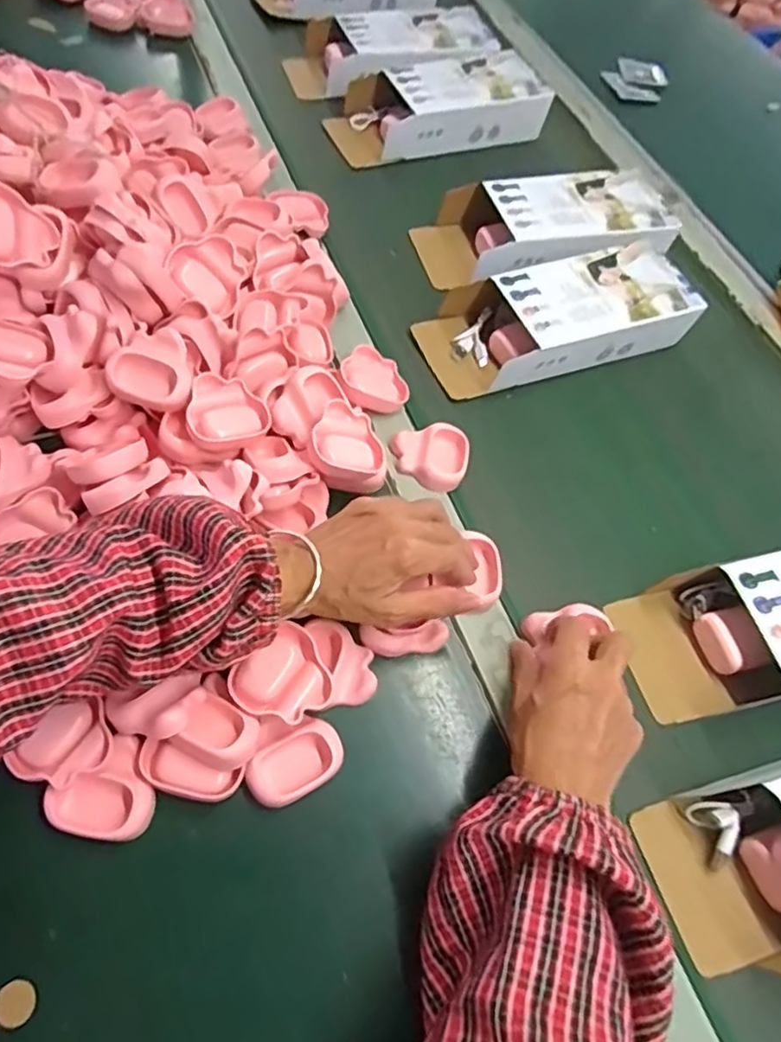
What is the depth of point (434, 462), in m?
0.52
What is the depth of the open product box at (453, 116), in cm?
73.1
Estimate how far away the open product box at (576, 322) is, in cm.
58.8
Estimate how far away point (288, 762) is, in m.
0.40
